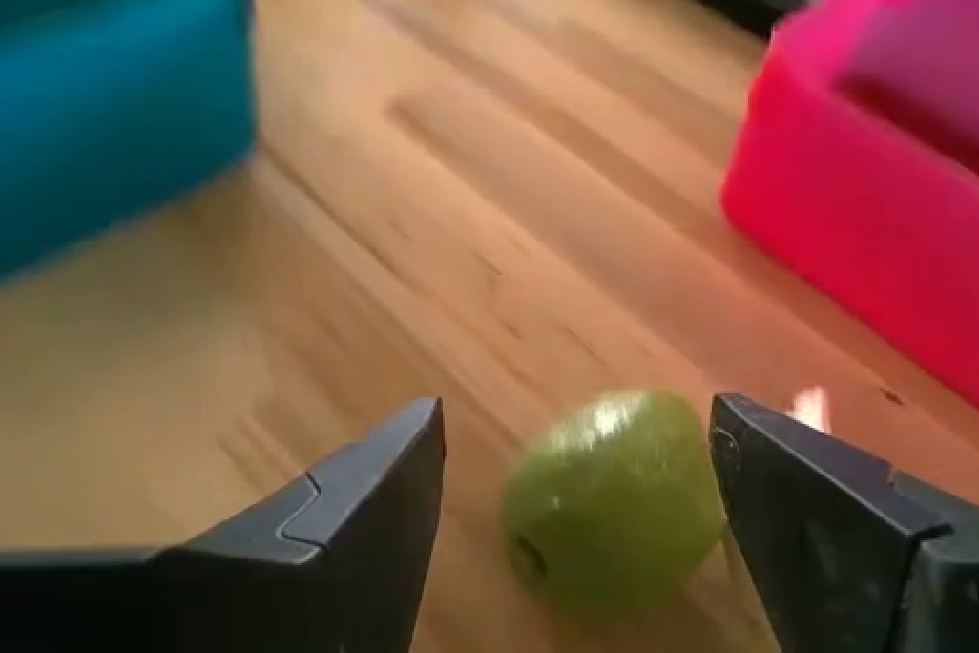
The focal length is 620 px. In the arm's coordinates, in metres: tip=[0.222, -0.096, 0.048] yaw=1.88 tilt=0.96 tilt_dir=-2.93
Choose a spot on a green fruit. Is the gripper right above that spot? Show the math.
Green fruit: pixel (611, 499)
Where the gripper would land: (560, 477)
Error right in the picture ~ 0.011 m
Error up in the picture ~ -0.006 m
Picture right, in the arm's axes = (cos(yaw), sin(yaw)) = (cos(1.88), sin(1.88)) = (-0.304, 0.953)
Picture up, in the arm's axes = (-sin(yaw), cos(yaw)) = (-0.953, -0.304)
Move = error right * picture right + error up * picture up = 0.011 * (-0.304, 0.953) + (-0.006) * (-0.953, -0.304) = (0.002, 0.012) m
New position = tip + move = (0.222, -0.096) + (0.002, 0.012) = (0.224, -0.084) m
Distance to move = sqrt(0.002**2 + 0.012**2) = 0.012 m
Lined up (within 0.02 m)? 0.012 < 0.02, so yes
